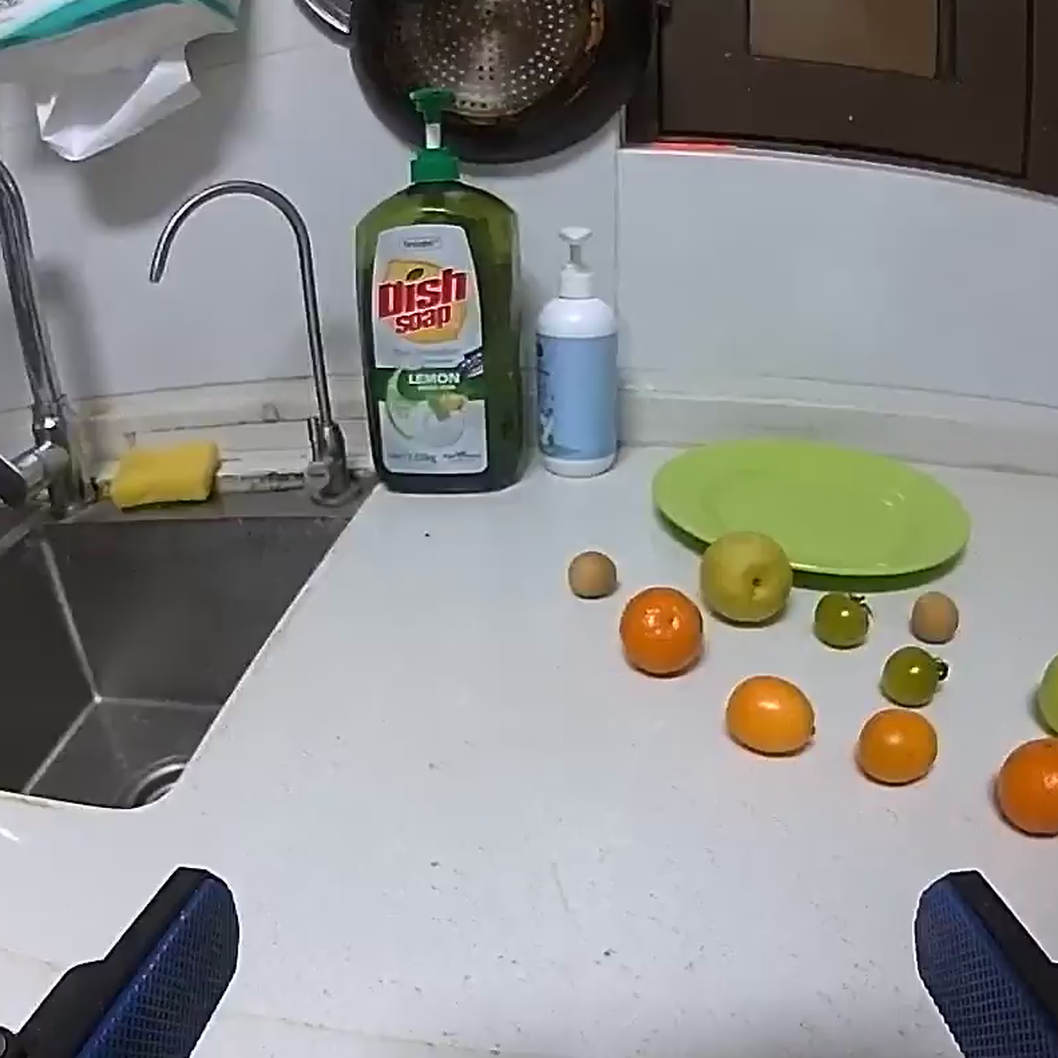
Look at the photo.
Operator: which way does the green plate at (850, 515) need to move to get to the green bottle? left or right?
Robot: Left.
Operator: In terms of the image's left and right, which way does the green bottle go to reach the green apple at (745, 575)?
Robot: Right.
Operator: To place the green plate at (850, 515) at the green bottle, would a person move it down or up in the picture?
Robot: Up.
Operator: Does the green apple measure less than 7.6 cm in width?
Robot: Yes.
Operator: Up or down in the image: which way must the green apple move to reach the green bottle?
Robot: Up.
